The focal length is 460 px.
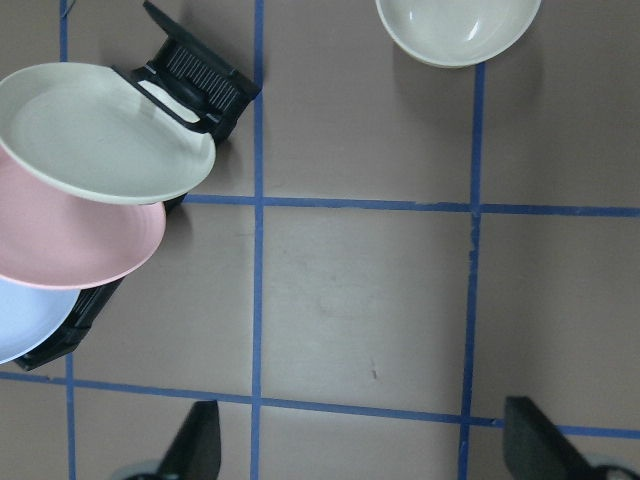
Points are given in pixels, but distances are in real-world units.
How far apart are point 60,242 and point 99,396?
0.225m

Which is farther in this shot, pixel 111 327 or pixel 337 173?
pixel 111 327

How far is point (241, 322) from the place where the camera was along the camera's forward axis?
547 mm

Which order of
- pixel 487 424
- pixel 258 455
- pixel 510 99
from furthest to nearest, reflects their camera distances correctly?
1. pixel 258 455
2. pixel 487 424
3. pixel 510 99

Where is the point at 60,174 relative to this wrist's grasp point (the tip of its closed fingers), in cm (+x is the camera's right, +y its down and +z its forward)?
(-23.3, -11.4, 23.0)

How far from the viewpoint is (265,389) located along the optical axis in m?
0.550

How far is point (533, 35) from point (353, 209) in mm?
257

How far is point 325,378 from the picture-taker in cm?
53.9

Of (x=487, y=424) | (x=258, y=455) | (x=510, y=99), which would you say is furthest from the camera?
(x=258, y=455)

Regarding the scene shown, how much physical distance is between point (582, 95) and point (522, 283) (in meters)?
0.204

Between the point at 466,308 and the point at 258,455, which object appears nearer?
the point at 466,308

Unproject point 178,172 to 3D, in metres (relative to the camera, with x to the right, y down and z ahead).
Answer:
(-0.147, -0.071, 0.474)

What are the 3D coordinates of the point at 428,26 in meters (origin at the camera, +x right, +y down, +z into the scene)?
(0.109, -0.222, 0.478)

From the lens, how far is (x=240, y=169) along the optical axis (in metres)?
0.531

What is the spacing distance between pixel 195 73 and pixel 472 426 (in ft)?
1.649

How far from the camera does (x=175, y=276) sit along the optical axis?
553 millimetres

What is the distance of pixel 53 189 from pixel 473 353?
0.487 metres

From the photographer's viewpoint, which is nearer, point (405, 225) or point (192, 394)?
point (405, 225)

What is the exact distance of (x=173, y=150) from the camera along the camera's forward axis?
0.496 metres

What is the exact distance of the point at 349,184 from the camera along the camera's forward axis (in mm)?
516

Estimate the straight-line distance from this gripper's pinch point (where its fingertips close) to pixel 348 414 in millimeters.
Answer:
405

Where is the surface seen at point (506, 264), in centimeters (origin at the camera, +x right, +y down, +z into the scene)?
(19.8, 2.4, 50.0)

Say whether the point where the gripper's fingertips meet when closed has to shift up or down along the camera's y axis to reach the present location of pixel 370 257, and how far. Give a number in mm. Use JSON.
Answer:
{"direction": "up", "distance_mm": 40}

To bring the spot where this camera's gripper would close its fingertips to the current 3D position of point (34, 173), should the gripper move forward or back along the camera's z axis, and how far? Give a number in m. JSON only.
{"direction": "forward", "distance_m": 0.211}

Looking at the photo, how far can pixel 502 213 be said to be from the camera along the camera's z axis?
1.628 feet

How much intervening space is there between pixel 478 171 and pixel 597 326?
0.683 feet

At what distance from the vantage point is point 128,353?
570 mm
